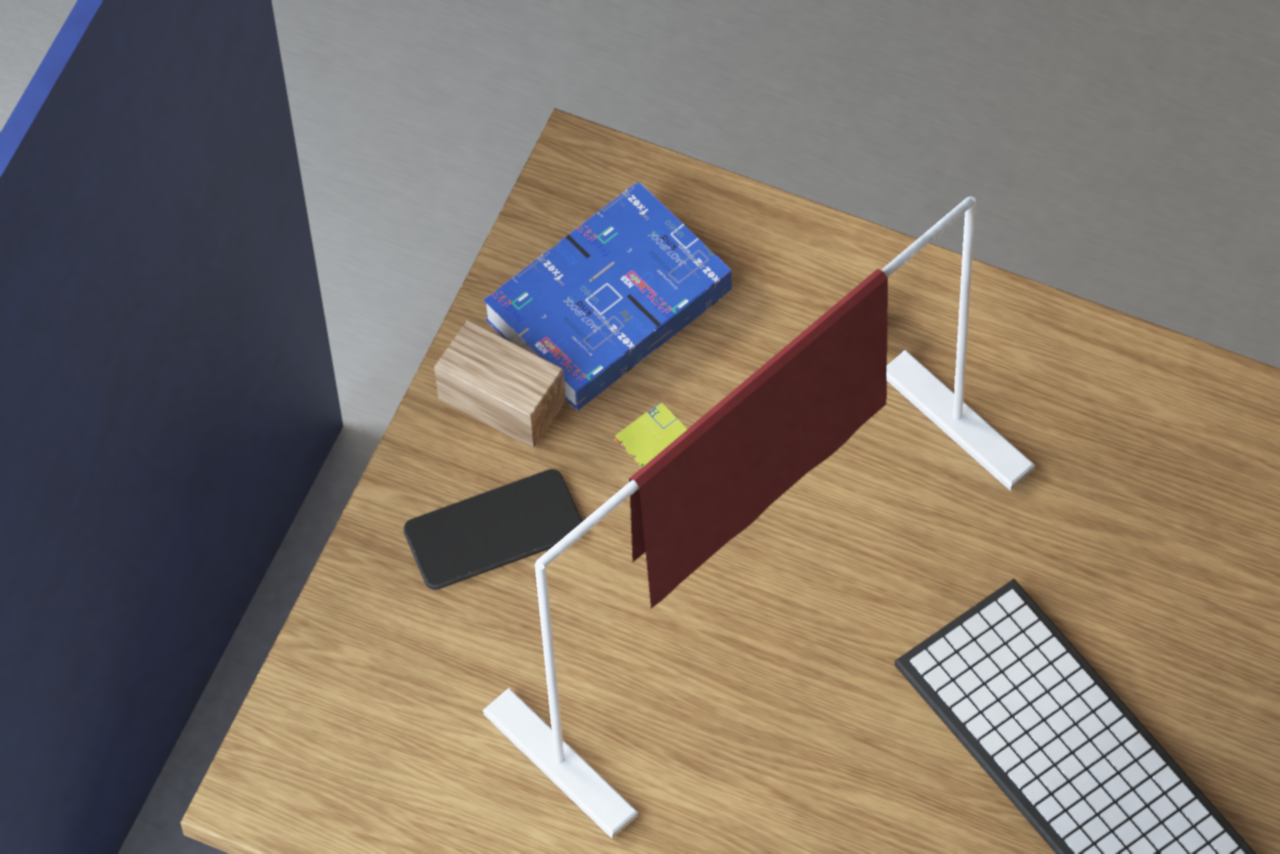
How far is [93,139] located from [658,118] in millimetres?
1321

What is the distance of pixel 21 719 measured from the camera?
4608 mm

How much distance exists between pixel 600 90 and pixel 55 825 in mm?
1140

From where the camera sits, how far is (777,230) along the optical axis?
14.478 ft

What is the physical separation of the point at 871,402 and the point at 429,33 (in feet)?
5.069

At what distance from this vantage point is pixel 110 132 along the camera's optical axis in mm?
4272

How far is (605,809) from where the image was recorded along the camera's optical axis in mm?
4134

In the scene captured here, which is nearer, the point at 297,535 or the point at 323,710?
the point at 323,710

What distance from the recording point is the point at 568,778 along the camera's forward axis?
4149 mm

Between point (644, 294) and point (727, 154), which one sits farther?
point (727, 154)

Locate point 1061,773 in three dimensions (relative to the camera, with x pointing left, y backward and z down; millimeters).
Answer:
(-355, -4137, 292)

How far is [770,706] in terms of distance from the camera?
4.189m

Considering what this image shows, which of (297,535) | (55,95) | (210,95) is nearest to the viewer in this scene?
(55,95)

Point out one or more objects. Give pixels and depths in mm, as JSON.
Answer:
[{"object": "block", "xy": [500, 383], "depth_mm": 4276}, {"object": "book", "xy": [610, 293], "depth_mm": 4346}]

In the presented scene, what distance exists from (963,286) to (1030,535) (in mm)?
275

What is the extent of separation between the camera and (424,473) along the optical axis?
4305 millimetres

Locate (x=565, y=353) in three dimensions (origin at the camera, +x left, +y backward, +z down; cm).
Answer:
(6.5, -431.8, -6.5)

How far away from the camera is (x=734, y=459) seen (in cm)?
396.3
